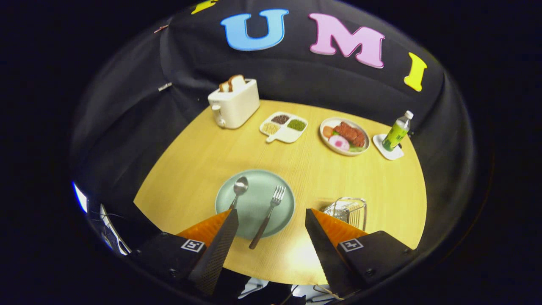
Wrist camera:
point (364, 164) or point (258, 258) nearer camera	Point (258, 258).
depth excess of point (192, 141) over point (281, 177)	13.8 cm.
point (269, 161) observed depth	43.2 cm.
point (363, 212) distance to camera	29.3 cm.
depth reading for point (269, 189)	35.8 cm.
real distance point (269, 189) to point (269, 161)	11.3 cm.
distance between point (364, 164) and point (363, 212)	19.8 cm.
